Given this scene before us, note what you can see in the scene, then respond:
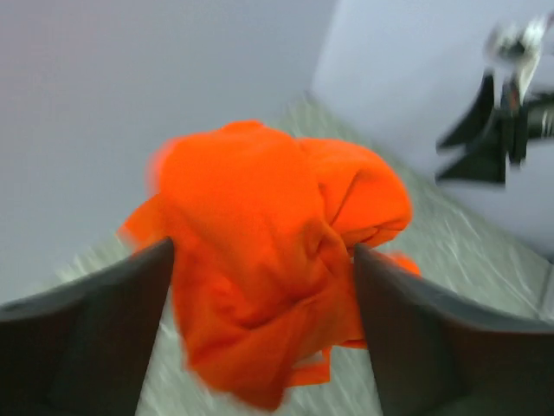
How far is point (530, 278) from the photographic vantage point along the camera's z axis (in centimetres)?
70.9

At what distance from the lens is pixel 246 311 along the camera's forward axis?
135 mm

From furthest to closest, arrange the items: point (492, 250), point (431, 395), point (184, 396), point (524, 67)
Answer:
point (492, 250) → point (184, 396) → point (524, 67) → point (431, 395)

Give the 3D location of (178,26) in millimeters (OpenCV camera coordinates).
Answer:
(-126, -239, 437)

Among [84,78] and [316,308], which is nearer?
[316,308]

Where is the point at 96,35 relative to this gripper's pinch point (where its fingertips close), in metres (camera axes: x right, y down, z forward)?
(-0.185, -0.204, 0.208)

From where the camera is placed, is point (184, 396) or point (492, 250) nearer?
point (184, 396)

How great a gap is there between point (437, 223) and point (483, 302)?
181 mm

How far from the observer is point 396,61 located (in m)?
0.73

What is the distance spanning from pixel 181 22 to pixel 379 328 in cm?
45.9

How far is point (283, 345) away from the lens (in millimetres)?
133

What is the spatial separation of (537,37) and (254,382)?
0.43m

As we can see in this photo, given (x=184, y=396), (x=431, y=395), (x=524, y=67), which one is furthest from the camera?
(x=184, y=396)

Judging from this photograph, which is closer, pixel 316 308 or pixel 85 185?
pixel 316 308

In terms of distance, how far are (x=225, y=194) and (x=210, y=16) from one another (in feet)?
1.42

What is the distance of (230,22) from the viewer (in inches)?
20.08

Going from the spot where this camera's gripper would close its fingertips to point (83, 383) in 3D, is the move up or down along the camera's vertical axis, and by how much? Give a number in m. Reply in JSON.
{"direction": "down", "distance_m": 0.025}

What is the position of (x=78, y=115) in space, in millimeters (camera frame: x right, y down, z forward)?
(-237, -113, 402)

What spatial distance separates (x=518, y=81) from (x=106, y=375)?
468 mm

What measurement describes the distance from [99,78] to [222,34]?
0.679 feet

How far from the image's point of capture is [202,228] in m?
0.14

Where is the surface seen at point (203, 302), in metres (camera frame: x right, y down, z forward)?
(-0.030, 0.038, 0.141)

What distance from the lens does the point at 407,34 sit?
26.77 inches

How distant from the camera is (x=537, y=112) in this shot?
376mm

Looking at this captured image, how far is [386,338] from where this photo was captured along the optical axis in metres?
0.11

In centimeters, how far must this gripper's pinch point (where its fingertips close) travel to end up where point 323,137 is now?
71.1

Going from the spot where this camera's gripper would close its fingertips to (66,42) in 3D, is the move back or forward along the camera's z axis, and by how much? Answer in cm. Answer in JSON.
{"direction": "forward", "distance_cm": 18.8}
